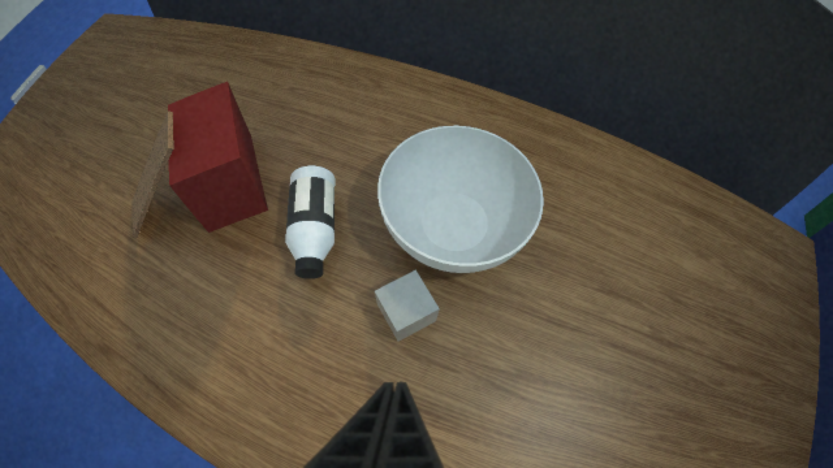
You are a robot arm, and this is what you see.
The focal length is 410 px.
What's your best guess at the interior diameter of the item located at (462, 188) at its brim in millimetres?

168

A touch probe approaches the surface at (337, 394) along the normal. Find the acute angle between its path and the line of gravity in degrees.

0

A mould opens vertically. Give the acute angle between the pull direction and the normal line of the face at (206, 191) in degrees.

90

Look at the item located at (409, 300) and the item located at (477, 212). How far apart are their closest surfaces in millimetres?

9

